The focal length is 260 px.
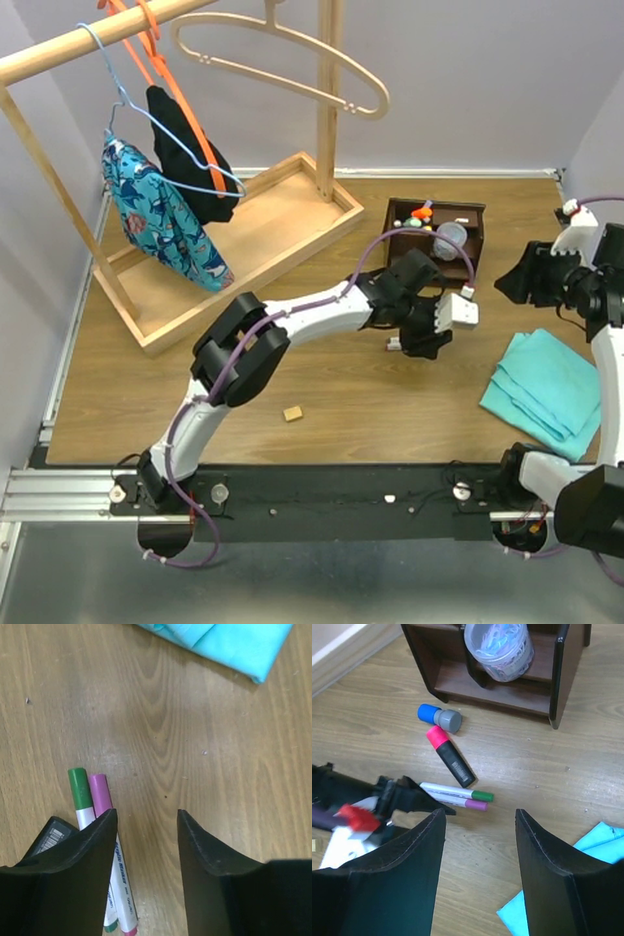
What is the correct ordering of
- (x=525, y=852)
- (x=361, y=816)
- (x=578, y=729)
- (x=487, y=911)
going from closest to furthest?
(x=525, y=852), (x=361, y=816), (x=578, y=729), (x=487, y=911)

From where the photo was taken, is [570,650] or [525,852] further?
[570,650]

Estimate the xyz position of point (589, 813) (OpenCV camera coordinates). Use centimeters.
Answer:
(15.6, 4.3, 31.4)

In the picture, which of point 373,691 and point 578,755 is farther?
point 373,691

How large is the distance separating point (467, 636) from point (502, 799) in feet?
0.681

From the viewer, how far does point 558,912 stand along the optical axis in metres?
0.059

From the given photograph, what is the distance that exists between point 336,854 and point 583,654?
37.0 centimetres

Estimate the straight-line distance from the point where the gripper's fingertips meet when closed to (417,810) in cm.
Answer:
13.4

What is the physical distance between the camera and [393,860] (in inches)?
3.17

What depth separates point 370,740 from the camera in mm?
464

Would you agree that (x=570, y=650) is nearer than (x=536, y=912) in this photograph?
No

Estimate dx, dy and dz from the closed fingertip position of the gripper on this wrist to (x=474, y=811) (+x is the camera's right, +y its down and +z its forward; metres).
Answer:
(0.003, 0.026, 0.227)

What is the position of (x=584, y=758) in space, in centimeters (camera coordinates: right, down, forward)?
(15.4, -2.8, 32.3)

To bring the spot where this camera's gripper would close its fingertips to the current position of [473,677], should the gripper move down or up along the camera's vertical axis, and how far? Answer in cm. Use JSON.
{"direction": "up", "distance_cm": 14.3}

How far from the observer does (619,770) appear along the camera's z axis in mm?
306

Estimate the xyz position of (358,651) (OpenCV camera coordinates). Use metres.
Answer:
(-0.192, -0.226, 0.465)

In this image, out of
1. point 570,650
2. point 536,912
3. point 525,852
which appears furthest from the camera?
point 570,650

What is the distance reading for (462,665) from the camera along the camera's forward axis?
35.2 cm

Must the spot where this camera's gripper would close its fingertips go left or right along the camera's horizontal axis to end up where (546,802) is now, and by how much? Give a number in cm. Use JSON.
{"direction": "right", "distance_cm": 9.9}

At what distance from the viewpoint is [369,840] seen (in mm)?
173

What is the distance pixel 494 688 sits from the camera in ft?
1.092

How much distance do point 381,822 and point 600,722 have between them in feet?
0.956

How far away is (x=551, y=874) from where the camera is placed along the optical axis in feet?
0.197

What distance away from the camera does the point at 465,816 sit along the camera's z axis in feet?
1.248

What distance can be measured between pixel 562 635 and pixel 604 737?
0.155 metres

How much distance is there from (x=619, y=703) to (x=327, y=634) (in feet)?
1.805

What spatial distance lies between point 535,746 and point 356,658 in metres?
0.365
